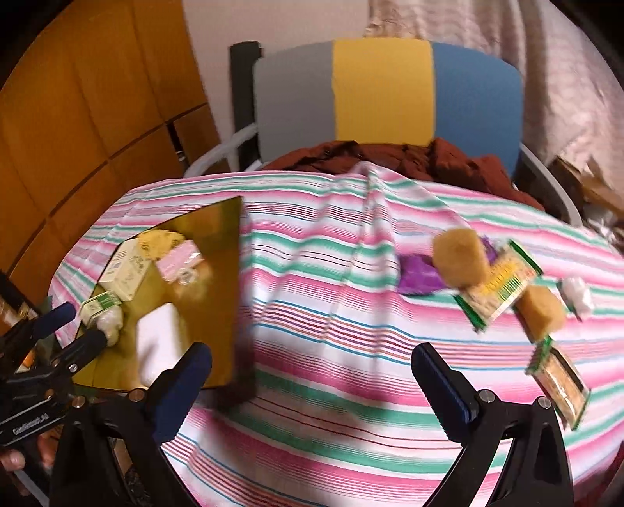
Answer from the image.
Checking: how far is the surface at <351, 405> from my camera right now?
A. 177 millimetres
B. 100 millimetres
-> A
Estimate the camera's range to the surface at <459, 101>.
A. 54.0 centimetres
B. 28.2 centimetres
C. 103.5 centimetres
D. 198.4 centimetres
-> A
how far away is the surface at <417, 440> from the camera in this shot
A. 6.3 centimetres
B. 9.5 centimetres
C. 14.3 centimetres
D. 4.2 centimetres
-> C
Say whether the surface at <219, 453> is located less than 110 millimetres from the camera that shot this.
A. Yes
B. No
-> B
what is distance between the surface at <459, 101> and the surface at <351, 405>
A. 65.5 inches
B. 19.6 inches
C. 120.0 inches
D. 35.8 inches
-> D
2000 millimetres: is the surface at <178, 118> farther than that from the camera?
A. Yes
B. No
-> B
